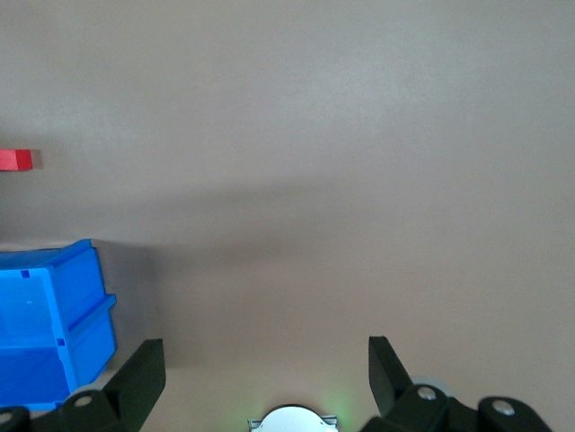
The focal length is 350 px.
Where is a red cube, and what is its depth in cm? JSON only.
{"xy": [15, 159], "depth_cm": 58.1}
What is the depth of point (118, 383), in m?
0.115
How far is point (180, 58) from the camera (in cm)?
56.8
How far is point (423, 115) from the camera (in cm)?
57.0
